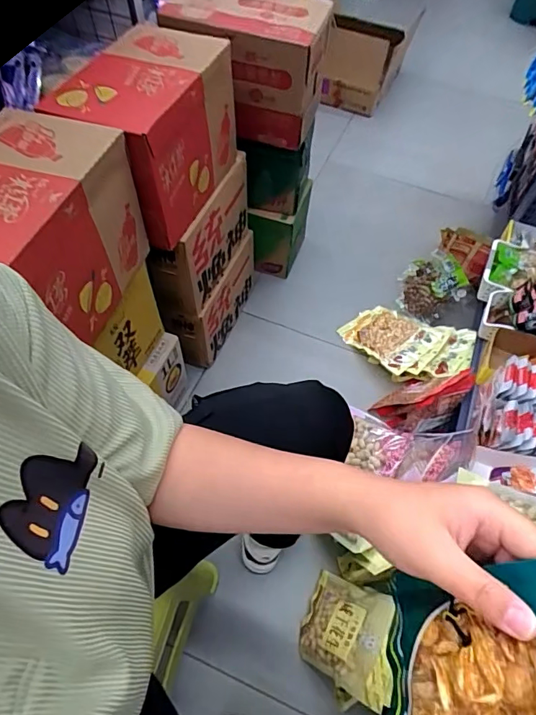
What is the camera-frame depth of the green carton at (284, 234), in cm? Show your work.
Edges: (304, 182), (290, 270)
Actual size parallel to the image plane ≈ 26.0 cm
Size in the image = √((304 - 290)² + (270 - 182)²) = 89 px
Focal length ≈ 450 px
Distance = focal length × actual size / size in the image = 450 × 26.0 / 89 = 131.5 cm
